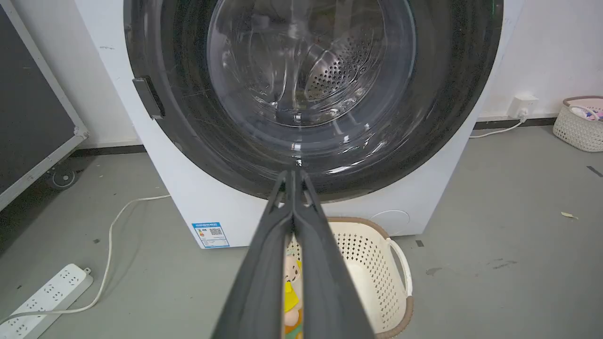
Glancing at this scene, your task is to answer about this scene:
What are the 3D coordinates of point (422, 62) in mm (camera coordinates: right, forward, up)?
(176, 317, 145)

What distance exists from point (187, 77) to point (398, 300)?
51.6 centimetres

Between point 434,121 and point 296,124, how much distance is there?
232 millimetres

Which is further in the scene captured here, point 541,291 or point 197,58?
point 541,291

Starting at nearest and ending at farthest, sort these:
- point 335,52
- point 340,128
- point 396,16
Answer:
point 396,16 → point 335,52 → point 340,128

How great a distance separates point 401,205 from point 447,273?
224 mm

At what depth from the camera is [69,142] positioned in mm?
877

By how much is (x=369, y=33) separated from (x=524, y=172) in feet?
2.934

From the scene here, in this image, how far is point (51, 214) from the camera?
2.690ft

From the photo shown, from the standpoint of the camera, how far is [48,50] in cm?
78.2

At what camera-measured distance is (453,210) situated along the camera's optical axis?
0.708m

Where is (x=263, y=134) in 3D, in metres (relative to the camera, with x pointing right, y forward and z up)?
(-0.066, 0.433, 0.056)

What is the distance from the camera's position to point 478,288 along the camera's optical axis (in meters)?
0.526

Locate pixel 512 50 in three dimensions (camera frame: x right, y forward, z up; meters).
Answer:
(0.821, 0.821, 0.438)

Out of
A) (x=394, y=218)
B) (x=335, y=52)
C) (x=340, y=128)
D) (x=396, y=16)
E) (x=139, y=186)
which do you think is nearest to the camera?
(x=396, y=16)

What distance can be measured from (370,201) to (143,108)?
0.478m

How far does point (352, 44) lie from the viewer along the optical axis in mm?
362

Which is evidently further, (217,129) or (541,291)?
(541,291)

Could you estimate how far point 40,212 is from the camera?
2.734 ft

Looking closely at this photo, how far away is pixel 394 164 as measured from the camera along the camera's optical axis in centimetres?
39.6

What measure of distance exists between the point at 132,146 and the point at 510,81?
1.690 m

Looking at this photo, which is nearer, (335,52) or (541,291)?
(335,52)

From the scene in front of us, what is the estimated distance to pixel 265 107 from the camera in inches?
16.35
